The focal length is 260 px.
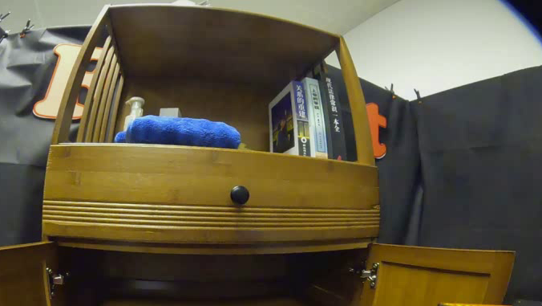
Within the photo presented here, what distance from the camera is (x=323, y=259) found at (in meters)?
0.53

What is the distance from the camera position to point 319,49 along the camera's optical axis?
0.68 m

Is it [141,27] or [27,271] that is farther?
[141,27]

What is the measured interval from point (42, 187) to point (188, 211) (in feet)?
1.66

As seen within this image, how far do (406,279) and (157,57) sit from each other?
83.6 cm

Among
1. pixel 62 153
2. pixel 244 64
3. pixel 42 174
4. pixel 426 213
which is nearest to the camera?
pixel 62 153

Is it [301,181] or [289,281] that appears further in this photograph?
[289,281]

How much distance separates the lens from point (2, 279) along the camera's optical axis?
110 mm

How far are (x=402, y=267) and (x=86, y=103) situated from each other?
674 mm

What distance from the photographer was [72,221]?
0.24 meters

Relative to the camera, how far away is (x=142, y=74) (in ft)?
2.41

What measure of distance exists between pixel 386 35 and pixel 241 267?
5.203 feet

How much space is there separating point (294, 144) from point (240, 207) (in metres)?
0.28

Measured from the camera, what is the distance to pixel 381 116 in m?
1.06

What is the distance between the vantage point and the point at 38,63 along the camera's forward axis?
55.2cm

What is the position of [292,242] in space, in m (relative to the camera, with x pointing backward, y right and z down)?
(-0.345, 0.034, 0.142)

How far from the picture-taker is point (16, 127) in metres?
0.45

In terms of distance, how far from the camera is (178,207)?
0.983ft

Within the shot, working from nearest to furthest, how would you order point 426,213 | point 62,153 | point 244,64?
1. point 62,153
2. point 244,64
3. point 426,213

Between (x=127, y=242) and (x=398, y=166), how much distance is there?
3.494ft

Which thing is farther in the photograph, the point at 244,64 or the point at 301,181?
the point at 244,64

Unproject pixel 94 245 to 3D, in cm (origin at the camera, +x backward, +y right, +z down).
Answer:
(-24.5, -21.9, 12.5)

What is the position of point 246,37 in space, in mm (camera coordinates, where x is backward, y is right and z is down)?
(-638, -46, -360)
